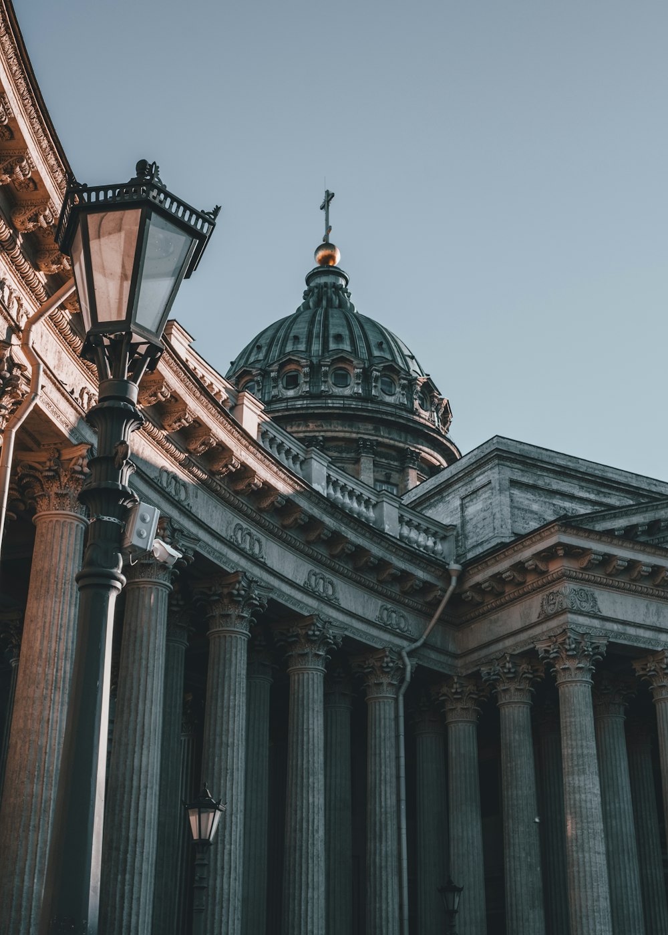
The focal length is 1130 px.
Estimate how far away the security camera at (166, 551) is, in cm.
1000.0
